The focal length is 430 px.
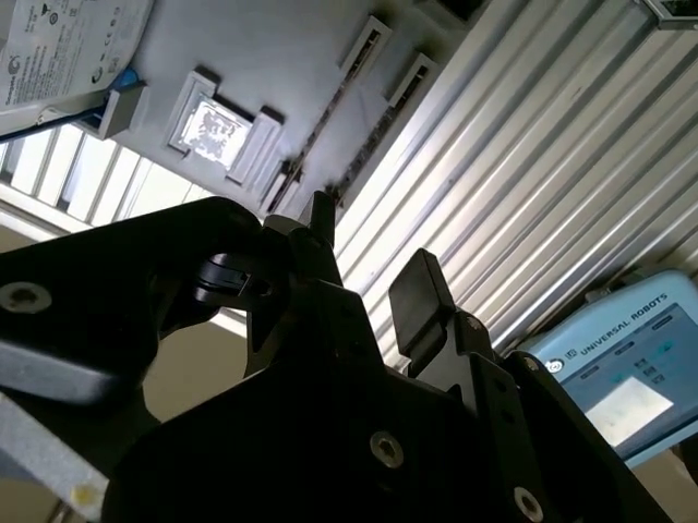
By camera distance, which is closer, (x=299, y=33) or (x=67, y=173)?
(x=299, y=33)

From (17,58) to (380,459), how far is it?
20.1 cm

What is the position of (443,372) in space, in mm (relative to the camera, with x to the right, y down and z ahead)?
(24, 28, 107)

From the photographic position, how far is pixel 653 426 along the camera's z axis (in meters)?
0.425

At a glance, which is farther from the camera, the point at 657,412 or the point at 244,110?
the point at 657,412

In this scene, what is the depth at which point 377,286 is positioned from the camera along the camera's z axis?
1.209 feet

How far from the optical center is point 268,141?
288 mm

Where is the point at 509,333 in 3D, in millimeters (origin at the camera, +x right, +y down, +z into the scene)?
(151, 68, 400)

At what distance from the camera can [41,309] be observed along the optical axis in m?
0.063

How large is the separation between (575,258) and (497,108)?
15.0 centimetres

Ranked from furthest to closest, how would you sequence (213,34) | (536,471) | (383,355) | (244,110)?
(383,355), (244,110), (213,34), (536,471)

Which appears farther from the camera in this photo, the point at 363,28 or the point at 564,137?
the point at 564,137

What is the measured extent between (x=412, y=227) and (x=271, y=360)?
0.258 metres

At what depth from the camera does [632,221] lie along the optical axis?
0.347m

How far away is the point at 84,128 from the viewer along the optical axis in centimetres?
25.1

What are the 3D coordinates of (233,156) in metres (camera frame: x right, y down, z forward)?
(-0.077, -0.070, 0.290)

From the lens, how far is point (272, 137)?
287 mm

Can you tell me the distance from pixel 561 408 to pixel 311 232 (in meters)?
0.075

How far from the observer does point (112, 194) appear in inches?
12.50

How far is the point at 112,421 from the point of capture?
0.208 feet

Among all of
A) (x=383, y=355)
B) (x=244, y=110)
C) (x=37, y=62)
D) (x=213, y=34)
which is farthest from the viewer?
(x=383, y=355)

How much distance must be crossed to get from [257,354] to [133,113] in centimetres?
24.6

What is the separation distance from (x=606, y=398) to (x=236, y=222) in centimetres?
42.6
